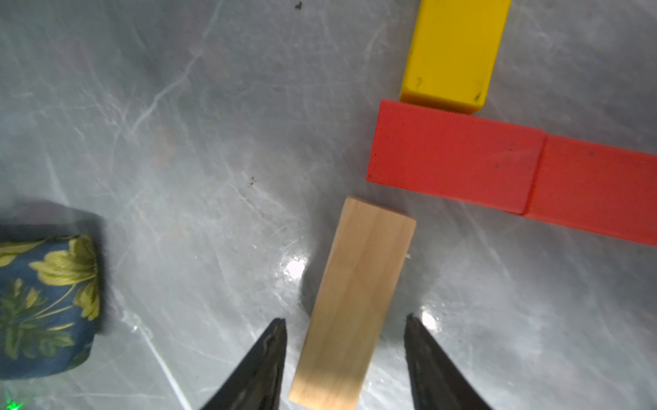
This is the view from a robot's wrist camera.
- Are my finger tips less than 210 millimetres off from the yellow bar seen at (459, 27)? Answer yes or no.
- yes
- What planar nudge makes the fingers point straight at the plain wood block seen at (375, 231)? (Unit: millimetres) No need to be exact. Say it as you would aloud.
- fifteen millimetres right, thirty-eight millimetres up
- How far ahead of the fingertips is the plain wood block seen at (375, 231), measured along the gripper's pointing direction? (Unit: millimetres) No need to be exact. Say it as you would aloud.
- thirteen millimetres
